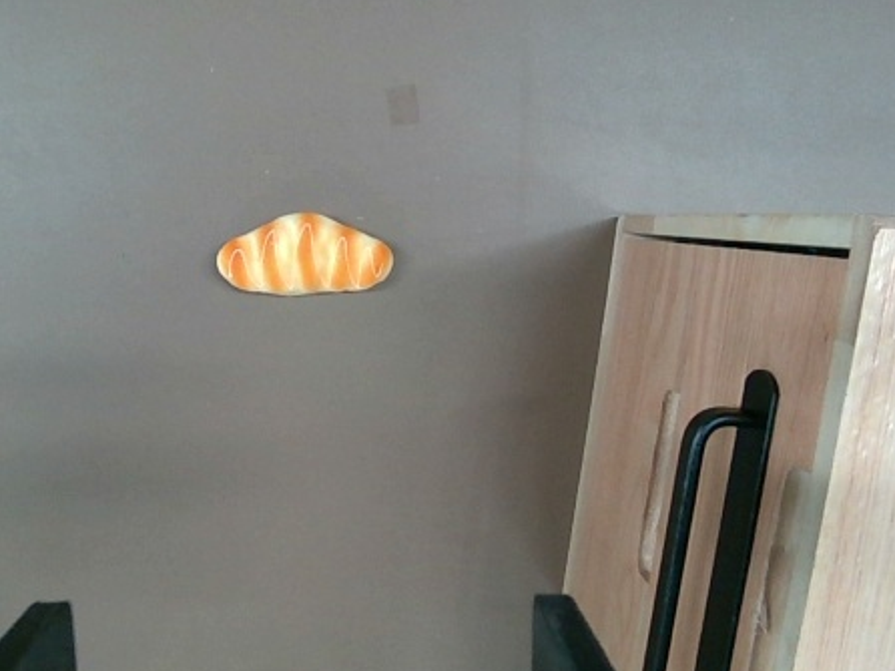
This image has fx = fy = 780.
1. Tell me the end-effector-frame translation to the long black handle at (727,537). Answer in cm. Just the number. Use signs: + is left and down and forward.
(-19.9, 9.1, 21.2)
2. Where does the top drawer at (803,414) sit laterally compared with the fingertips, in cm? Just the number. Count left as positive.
-20.8
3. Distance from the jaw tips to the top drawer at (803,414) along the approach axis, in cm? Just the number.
17.3
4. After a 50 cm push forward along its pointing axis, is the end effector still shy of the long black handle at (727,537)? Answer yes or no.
no
